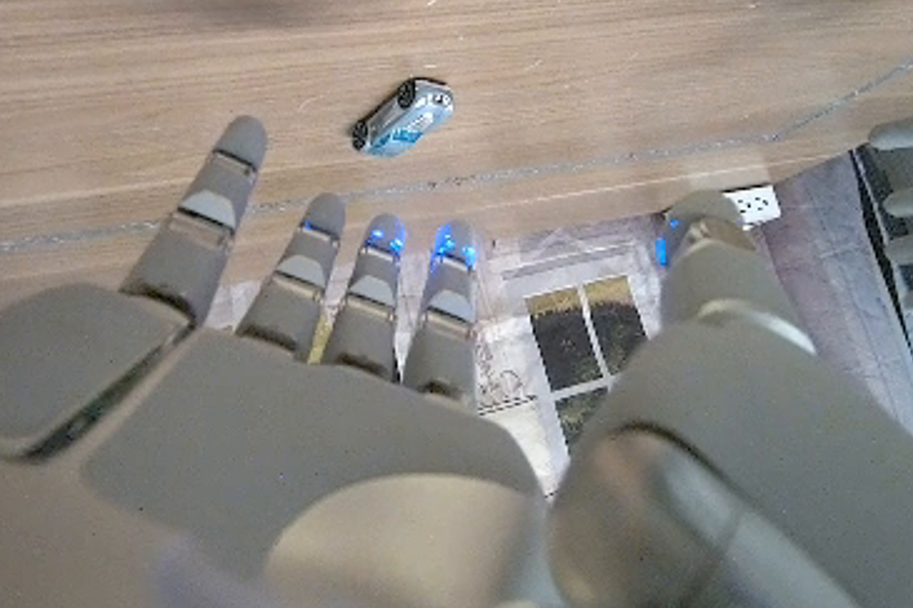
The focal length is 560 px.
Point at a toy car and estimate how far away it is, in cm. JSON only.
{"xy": [418, 106], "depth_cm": 30.5}
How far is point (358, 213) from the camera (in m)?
0.525
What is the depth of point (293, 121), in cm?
32.1
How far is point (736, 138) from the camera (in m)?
0.558
